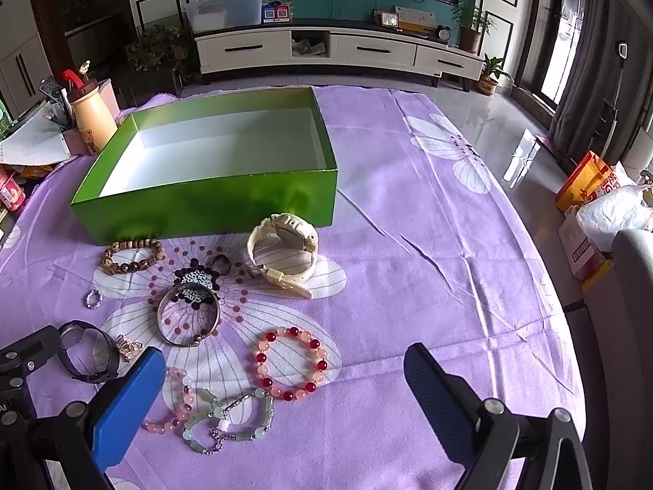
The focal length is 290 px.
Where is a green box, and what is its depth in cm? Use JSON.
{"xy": [217, 164], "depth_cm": 35.8}
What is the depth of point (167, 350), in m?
0.225
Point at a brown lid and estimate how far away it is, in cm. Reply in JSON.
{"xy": [78, 92], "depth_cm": 31.6}
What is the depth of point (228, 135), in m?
0.399
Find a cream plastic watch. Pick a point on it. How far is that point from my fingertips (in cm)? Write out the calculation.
Where the fingertips would meet: at (288, 344), depth ~ 12.9 cm
Cream plastic watch: at (286, 226), depth ~ 24.5 cm
Forward = object depth - fingertip depth = 24.5 - 12.9 = 11.6 cm
Right of the fingertips ~ -0.1 cm
Down from the fingertips ~ -7.0 cm
Total distance = sqrt(forward**2 + right**2 + down**2) = sqrt(11.6**2 + (-0.1)**2 + (-7.0)**2) = 13.5 cm
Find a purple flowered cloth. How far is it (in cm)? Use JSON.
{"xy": [428, 254], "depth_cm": 26.8}
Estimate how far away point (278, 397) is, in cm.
20.2
